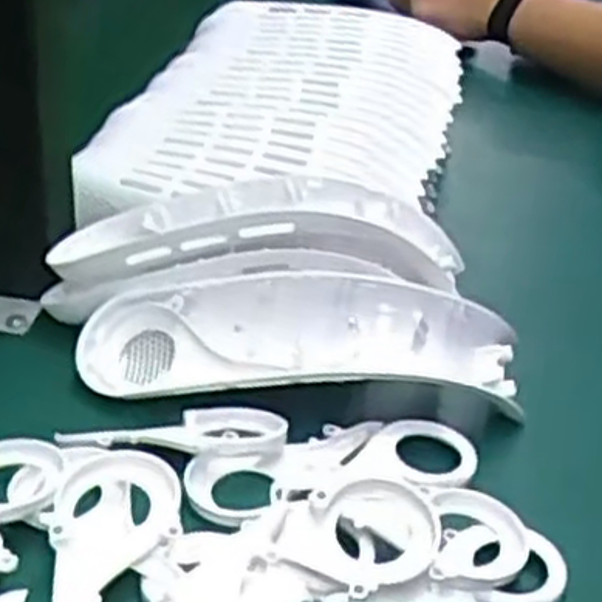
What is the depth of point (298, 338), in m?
0.449
